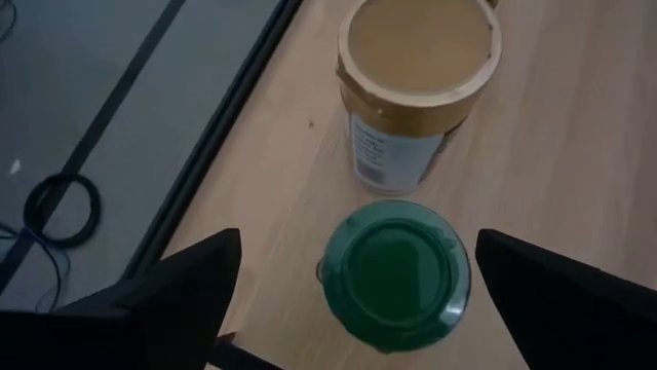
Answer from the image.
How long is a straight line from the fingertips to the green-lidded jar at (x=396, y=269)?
Looks like 0.013 meters.
